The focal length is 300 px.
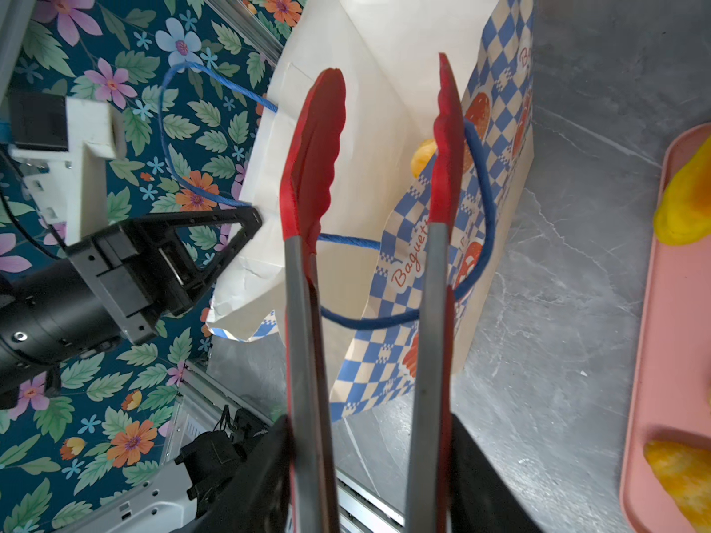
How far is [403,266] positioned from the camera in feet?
0.58

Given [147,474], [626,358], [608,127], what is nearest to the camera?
[626,358]

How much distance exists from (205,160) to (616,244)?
0.75 m

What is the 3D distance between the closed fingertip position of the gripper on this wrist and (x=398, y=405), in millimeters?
361

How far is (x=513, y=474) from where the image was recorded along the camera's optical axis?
1.111 feet

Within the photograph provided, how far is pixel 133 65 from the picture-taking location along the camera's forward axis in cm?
55.3

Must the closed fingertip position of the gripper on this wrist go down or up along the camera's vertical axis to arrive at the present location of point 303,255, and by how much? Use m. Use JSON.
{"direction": "up", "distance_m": 0.051}

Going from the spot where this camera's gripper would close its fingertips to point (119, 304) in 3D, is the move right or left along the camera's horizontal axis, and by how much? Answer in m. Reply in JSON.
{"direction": "left", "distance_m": 0.136}

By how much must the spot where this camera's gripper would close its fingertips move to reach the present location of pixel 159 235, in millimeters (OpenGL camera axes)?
(-128, 67, -101)

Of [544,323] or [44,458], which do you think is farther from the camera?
[44,458]

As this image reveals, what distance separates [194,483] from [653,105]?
69.0 centimetres

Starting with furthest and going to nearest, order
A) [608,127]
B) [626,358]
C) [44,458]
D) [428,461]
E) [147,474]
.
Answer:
[147,474]
[44,458]
[608,127]
[626,358]
[428,461]

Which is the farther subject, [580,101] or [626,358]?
[580,101]

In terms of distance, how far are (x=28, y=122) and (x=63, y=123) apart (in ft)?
0.05

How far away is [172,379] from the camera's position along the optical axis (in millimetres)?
709

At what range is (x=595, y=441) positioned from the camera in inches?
11.95

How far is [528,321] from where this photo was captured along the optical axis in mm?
351

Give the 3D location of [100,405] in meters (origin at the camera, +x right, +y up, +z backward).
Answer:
(-0.494, -0.252, -0.607)

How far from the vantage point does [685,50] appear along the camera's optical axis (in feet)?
1.00

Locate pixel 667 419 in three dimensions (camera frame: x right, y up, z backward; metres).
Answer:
(0.294, -0.136, -0.274)

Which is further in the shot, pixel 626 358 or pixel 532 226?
pixel 532 226

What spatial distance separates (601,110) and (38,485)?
40.09 inches

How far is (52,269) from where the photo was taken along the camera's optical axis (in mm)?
188

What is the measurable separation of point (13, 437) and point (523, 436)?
30.53 inches

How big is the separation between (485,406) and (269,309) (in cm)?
28.6

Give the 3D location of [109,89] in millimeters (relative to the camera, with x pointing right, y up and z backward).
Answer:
(-432, 293, -532)

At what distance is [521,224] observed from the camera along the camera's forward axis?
14.59 inches
